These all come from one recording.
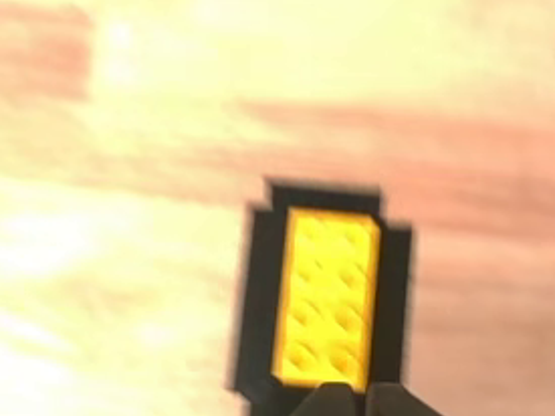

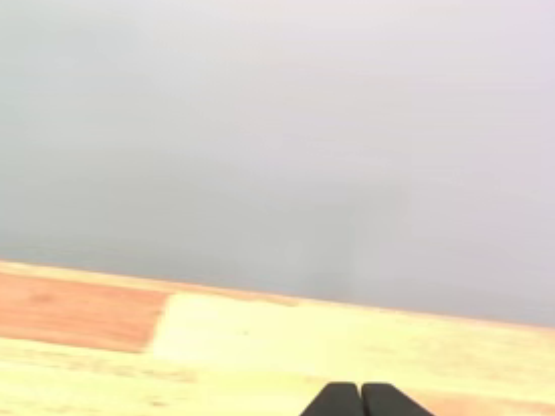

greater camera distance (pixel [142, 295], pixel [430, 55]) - Pixel [430, 55]
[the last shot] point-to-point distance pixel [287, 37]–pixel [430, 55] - 0.174 metres
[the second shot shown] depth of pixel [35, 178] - 1.078 metres
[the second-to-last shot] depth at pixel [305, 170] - 0.342 metres
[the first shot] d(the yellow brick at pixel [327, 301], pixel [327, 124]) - 0.082 metres
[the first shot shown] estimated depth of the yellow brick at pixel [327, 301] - 0.308 metres
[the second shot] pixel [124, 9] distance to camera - 0.986 metres
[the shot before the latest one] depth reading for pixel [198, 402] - 0.318 metres
